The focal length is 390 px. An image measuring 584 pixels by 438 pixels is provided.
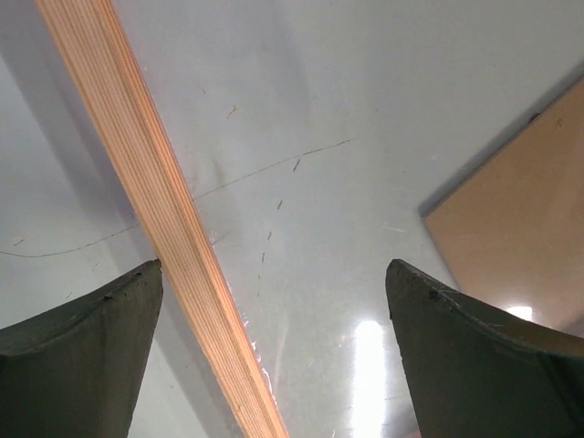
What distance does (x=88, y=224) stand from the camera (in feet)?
0.49

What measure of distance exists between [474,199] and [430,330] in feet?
0.44

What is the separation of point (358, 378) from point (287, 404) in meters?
0.05

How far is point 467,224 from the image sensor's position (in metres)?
0.23

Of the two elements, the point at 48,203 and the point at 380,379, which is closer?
the point at 48,203

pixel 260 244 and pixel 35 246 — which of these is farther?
pixel 260 244

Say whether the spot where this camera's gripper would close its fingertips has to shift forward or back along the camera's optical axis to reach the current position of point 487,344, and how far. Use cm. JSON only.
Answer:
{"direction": "back", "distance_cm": 7.0}

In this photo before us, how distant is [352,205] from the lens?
194 millimetres

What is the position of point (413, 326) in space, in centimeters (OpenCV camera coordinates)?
(3.7, 3.3, 12.1)

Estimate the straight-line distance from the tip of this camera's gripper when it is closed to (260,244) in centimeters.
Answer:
3.5

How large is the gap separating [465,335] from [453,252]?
0.15 meters

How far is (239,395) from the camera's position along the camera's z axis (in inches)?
7.39

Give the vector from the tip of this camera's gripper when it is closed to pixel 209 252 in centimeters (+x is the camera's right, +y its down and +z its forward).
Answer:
(-2.7, -0.6, 1.1)

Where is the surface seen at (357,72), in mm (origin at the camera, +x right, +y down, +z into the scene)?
(28, -63, 171)

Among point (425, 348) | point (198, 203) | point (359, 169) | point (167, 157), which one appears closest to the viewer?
point (425, 348)

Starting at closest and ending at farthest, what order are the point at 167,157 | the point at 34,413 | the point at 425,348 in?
the point at 34,413 < the point at 425,348 < the point at 167,157

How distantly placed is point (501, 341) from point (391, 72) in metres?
0.14

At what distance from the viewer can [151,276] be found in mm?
133

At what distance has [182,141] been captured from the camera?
0.15 metres

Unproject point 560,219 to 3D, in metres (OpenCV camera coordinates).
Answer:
(0.172, 0.000, 0.255)

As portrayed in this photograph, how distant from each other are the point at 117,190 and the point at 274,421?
0.450 feet

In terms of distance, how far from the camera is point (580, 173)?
246 mm

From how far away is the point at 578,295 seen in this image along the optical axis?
293mm

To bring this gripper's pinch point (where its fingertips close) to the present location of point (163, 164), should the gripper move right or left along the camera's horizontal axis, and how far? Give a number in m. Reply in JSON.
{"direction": "left", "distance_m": 0.039}

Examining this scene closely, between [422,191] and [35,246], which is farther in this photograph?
[422,191]

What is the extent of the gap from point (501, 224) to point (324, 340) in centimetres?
12.6

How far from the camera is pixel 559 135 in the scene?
22.7 centimetres
